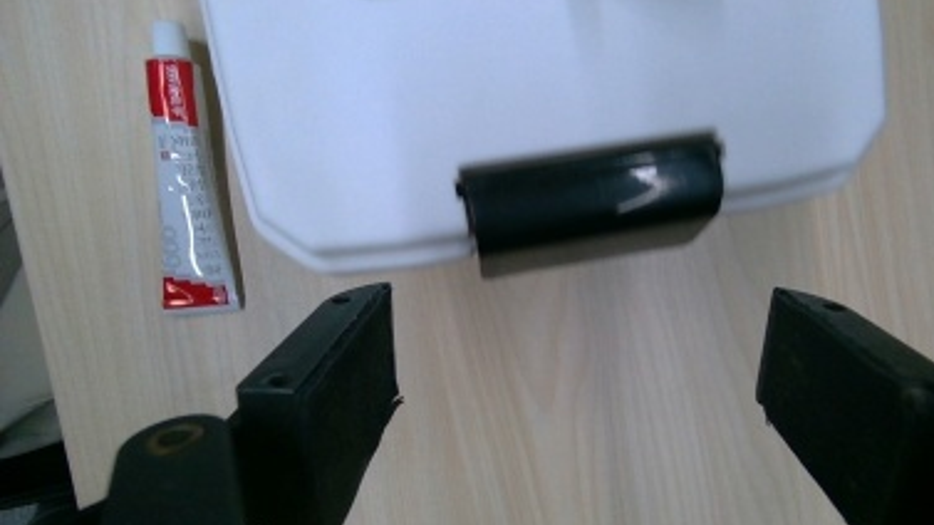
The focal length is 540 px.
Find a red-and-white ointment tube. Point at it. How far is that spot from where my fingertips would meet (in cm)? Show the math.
Where the fingertips would meet: pixel (567, 308), depth ≈ 11.2 cm
Red-and-white ointment tube: pixel (194, 253), depth ≈ 25.3 cm
Forward = object depth − fingertip depth = 25.3 − 11.2 = 14.1 cm
Right of the fingertips ≈ -16.5 cm
Down from the fingertips ≈ -1.7 cm
Straight-line distance = √(forward² + right² + down²) = √(14.1² + (-16.5)² + (-1.7)²) = 21.8 cm
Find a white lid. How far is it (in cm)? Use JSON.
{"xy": [169, 33], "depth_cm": 24.2}
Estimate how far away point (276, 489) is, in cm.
6.8
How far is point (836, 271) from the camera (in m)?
0.31
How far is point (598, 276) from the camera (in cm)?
29.2
